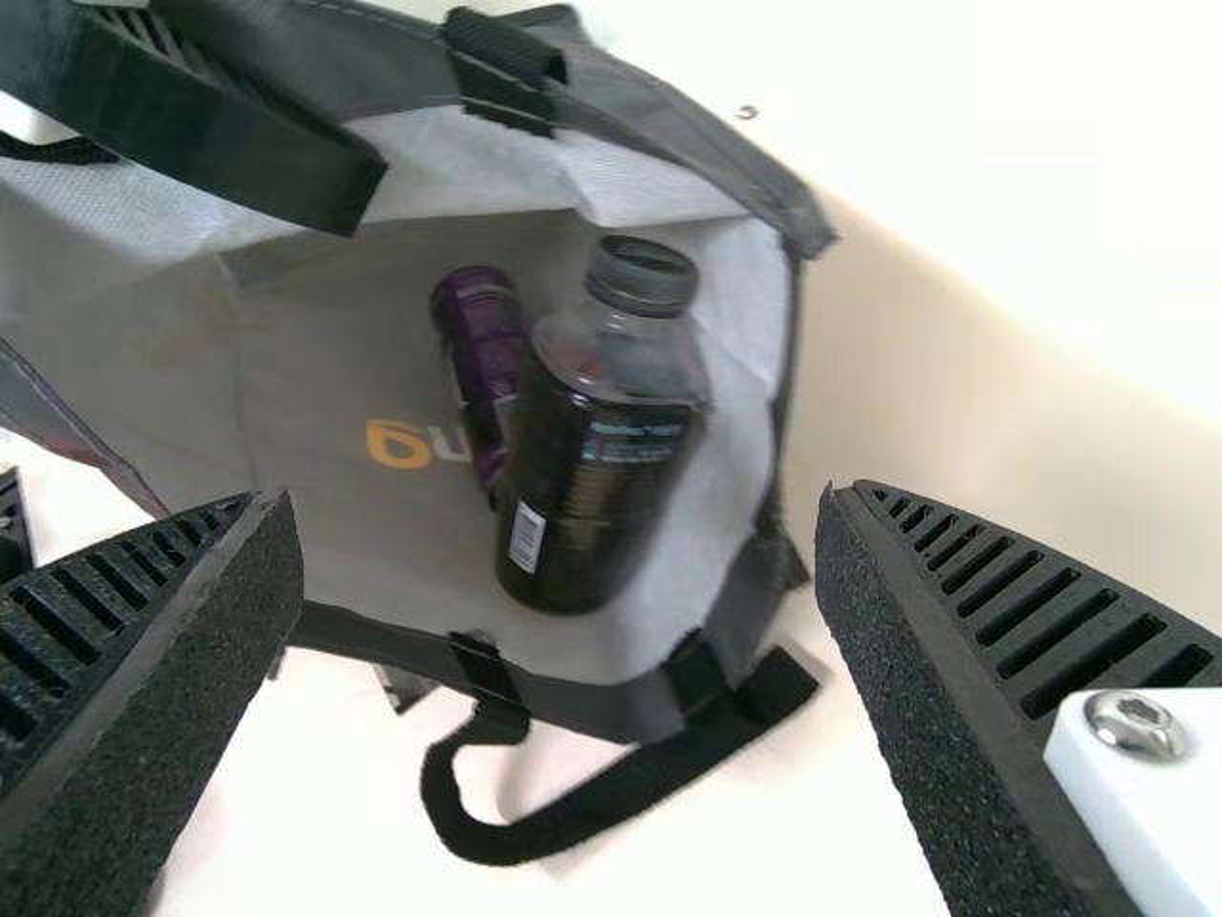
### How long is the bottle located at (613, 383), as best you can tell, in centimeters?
16.9

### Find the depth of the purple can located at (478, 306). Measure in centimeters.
43.5

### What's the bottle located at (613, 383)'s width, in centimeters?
7.2

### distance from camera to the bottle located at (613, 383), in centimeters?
28.7

